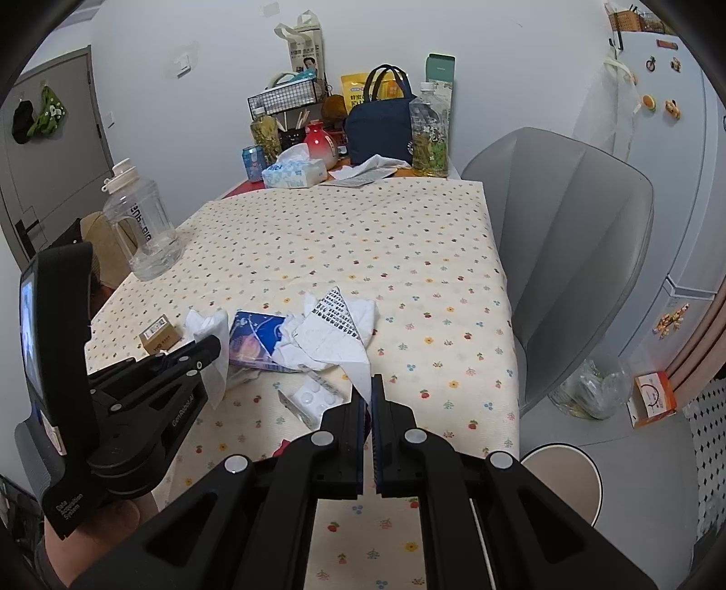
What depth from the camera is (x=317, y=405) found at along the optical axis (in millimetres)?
213

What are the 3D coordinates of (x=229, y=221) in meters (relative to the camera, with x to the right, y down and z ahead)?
(-0.285, -0.193, 0.525)

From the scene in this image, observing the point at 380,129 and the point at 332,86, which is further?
the point at 332,86

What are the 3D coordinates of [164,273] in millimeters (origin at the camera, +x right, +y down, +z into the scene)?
(-360, -69, 412)

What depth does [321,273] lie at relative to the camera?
1.113 feet

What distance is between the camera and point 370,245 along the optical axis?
375 millimetres

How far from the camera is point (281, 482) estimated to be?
5.9cm

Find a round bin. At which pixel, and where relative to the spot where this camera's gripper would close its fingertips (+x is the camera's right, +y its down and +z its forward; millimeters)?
(563, 481), offset (465, 359, 299)

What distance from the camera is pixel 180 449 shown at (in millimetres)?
186

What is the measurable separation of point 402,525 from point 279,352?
6.51 inches

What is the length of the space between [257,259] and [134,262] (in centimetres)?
26.3

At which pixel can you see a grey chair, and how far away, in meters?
(572, 236), 0.404 meters

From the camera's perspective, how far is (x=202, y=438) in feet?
0.64

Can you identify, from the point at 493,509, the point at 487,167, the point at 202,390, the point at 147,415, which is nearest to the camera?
the point at 493,509

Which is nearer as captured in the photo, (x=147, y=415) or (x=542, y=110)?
(x=147, y=415)

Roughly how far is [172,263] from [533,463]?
0.84 meters

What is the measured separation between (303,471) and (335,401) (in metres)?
0.15

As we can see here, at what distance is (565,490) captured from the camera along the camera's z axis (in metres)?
0.42

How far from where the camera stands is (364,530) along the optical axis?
14.0 cm
